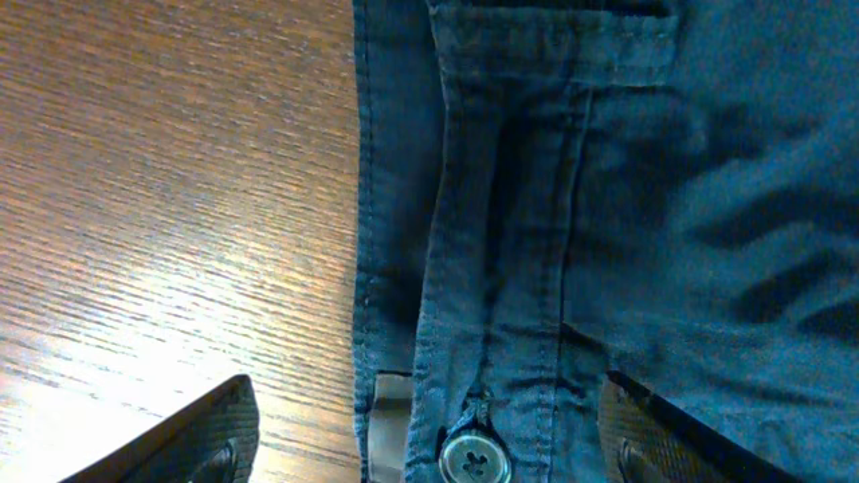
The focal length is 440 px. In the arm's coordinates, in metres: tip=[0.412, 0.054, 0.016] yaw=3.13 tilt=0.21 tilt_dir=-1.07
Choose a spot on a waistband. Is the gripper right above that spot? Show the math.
Waistband: at (564, 48)
Where the gripper would land: (435, 353)
Error right in the picture ≈ 0.026 m
Error up in the picture ≈ 0.073 m
Picture right, in the arm's axes = (cos(yaw), sin(yaw)) = (cos(3.13), sin(3.13)) = (-1.000, 0.012)
Picture up, in the arm's axes = (-sin(yaw), cos(yaw)) = (-0.012, -1.000)
Move = error right * picture right + error up * picture up = 0.026 * (-1.000, 0.012) + 0.073 * (-0.012, -1.000) = (-0.027, -0.073) m
New position = tip + move = (0.412, 0.054) + (-0.027, -0.073) = (0.385, -0.019) m
Length of the move = sqrt((-0.027)^2 + (-0.073)^2) = 0.078 m
Lined up (within 0.02 m)? 0.078 >= 0.02, so no
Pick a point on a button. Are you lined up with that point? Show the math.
Button: at (469, 458)
Where the gripper would land: (435, 353)
Error right in the picture ≈ 0.009 m
Error up in the picture ≈ -0.031 m
Picture right, in the arm's axes = (cos(yaw), sin(yaw)) = (cos(3.13), sin(3.13)) = (-1.000, 0.012)
Picture up, in the arm's axes = (-sin(yaw), cos(yaw)) = (-0.012, -1.000)
Move = error right * picture right + error up * picture up = 0.009 * (-1.000, 0.012) + (-0.031) * (-0.012, -1.000) = (-0.009, 0.031) m
New position = tip + move = (0.412, 0.054) + (-0.009, 0.031) = (0.403, 0.085) m
Length of the move = sqrt((-0.009)^2 + 0.031^2) = 0.032 m
Lined up (within 0.02 m)? 0.032 >= 0.02, so no
